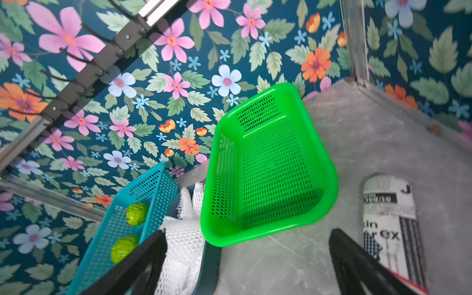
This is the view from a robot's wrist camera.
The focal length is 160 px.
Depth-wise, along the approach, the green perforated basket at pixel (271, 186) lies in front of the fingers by 25.3 centimeters.
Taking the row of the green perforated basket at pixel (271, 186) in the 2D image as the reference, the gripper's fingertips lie below it.
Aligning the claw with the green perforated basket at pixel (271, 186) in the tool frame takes 6.4 centimeters right and 17.7 centimeters down.
